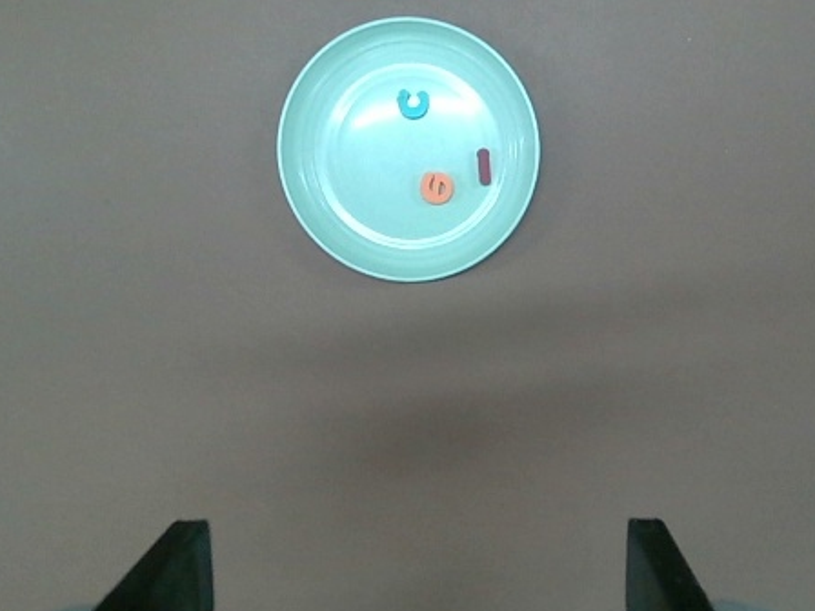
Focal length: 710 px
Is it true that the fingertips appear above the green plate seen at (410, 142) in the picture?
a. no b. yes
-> a.
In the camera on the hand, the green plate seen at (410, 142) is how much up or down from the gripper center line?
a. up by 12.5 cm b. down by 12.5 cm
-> a.
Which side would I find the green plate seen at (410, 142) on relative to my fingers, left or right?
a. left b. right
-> a.
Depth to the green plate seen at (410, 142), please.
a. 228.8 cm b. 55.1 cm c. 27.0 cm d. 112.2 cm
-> b.
